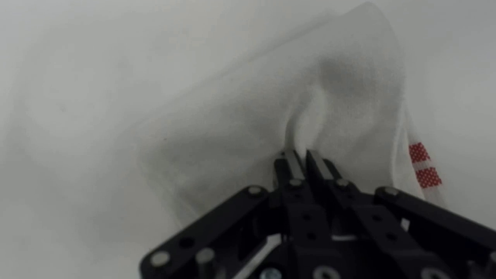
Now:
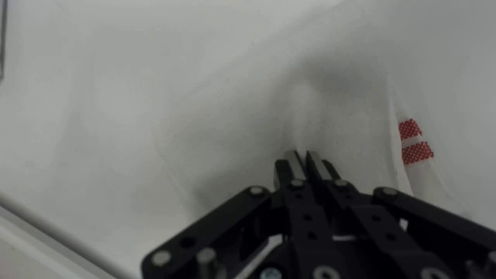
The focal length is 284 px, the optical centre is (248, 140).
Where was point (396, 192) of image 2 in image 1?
on the gripper
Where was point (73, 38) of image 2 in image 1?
out of view
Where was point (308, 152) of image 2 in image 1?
moved
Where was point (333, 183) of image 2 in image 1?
on the gripper
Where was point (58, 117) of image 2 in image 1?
out of view
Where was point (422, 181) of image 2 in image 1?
out of view
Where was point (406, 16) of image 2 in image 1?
hidden
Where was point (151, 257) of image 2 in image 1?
on the gripper
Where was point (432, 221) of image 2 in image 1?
on the gripper
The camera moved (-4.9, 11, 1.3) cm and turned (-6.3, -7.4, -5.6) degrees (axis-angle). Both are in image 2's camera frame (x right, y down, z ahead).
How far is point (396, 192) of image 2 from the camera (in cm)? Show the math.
In image 1: it moves with the camera, so can't triangulate
Depth by eye ≈ 12.2 cm
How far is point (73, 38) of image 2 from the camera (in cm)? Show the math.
In image 1: out of view, so can't triangulate
Depth by eye ≈ 21.9 cm
